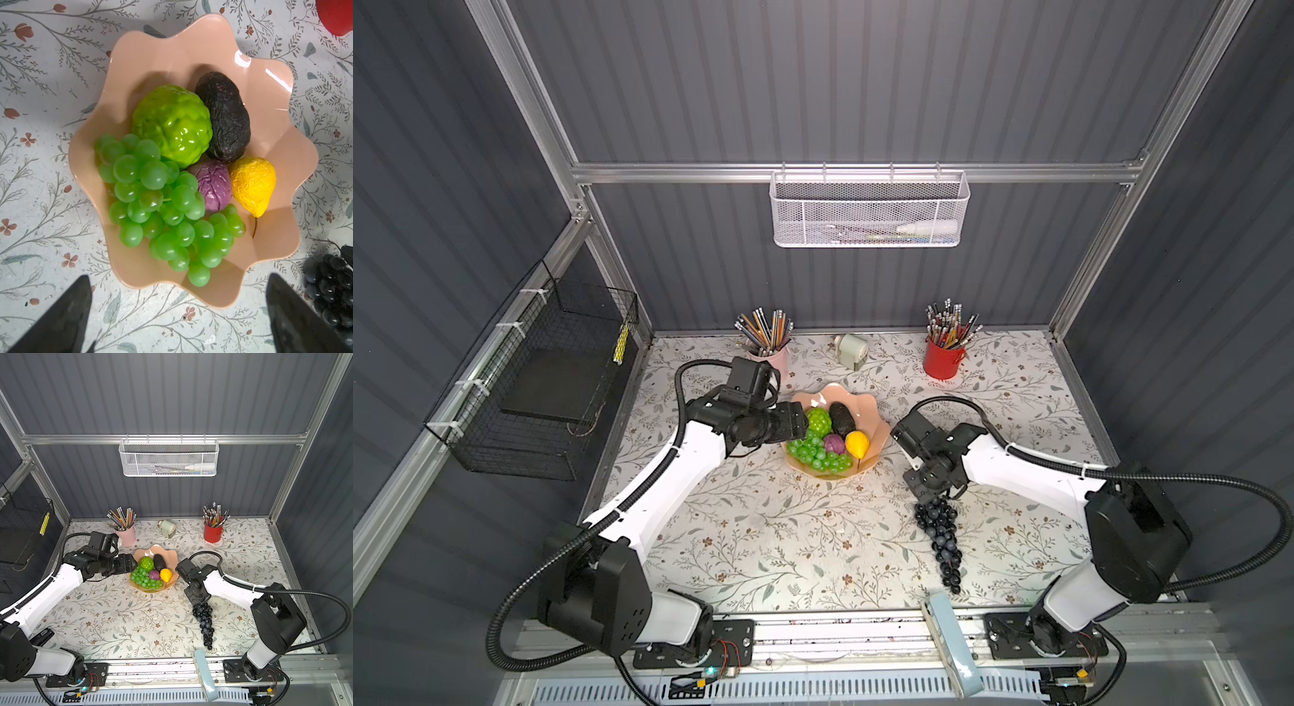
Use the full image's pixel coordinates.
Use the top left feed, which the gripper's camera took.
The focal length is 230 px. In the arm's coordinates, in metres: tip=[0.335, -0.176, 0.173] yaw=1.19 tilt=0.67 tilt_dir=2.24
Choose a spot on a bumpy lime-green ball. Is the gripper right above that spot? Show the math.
Bumpy lime-green ball: pixel (172, 121)
Spot straight below the gripper: (133, 240)
Offset right in the image ≈ 0.029 m
Offset up in the image ≈ 0.086 m
Image right, in the arm's axes = (cos(yaw), sin(yaw)) = (cos(1.19), sin(1.19)) = (0.372, 0.928)
Image up, in the arm's axes = (-sin(yaw), cos(yaw)) = (-0.928, 0.372)
Move = offset right * image right + offset up * image up = 0.029 * (0.372, 0.928) + 0.086 * (-0.928, 0.372) = (-0.069, 0.059) m
Target = tip + move = (0.335, -0.176) + (-0.069, 0.059) = (0.266, -0.117) m
Distance to move = sqrt((-0.069)^2 + 0.059^2) = 0.091 m
Lined up (within 0.02 m)? 0.091 >= 0.02, so no
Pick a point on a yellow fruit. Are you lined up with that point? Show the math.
Yellow fruit: pixel (254, 182)
Spot straight below the gripper: (133, 240)
Offset right in the image ≈ 0.123 m
Offset up in the image ≈ 0.040 m
Image right, in the arm's axes = (cos(yaw), sin(yaw)) = (cos(1.19), sin(1.19)) = (0.372, 0.928)
Image up, in the arm's axes = (-sin(yaw), cos(yaw)) = (-0.928, 0.372)
Move = offset right * image right + offset up * image up = 0.123 * (0.372, 0.928) + 0.040 * (-0.928, 0.372) = (0.009, 0.129) m
Target = tip + move = (0.335, -0.176) + (0.009, 0.129) = (0.344, -0.047) m
Distance to move = sqrt(0.009^2 + 0.129^2) = 0.129 m
Lined up (within 0.02 m)? 0.129 >= 0.02, so no
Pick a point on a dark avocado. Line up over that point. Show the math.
Dark avocado: pixel (225, 115)
Spot straight below the gripper: (133, 240)
Offset right in the image ≈ 0.091 m
Offset up in the image ≈ 0.101 m
Image right, in the arm's axes = (cos(yaw), sin(yaw)) = (cos(1.19), sin(1.19)) = (0.372, 0.928)
Image up, in the arm's axes = (-sin(yaw), cos(yaw)) = (-0.928, 0.372)
Move = offset right * image right + offset up * image up = 0.091 * (0.372, 0.928) + 0.101 * (-0.928, 0.372) = (-0.060, 0.122) m
Target = tip + move = (0.335, -0.176) + (-0.060, 0.122) = (0.275, -0.054) m
Distance to move = sqrt((-0.060)^2 + 0.122^2) = 0.136 m
Lined up before moving (within 0.02 m)? 0.136 >= 0.02, so no
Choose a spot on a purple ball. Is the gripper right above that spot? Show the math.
Purple ball: pixel (211, 186)
Spot straight below the gripper: (133, 240)
Offset right in the image ≈ 0.075 m
Offset up in the image ≈ 0.036 m
Image right, in the arm's axes = (cos(yaw), sin(yaw)) = (cos(1.19), sin(1.19)) = (0.372, 0.928)
Image up, in the arm's axes = (-sin(yaw), cos(yaw)) = (-0.928, 0.372)
Move = offset right * image right + offset up * image up = 0.075 * (0.372, 0.928) + 0.036 * (-0.928, 0.372) = (-0.006, 0.083) m
Target = tip + move = (0.335, -0.176) + (-0.006, 0.083) = (0.329, -0.093) m
Distance to move = sqrt((-0.006)^2 + 0.083^2) = 0.083 m
Lined up (within 0.02 m)? 0.083 >= 0.02, so no
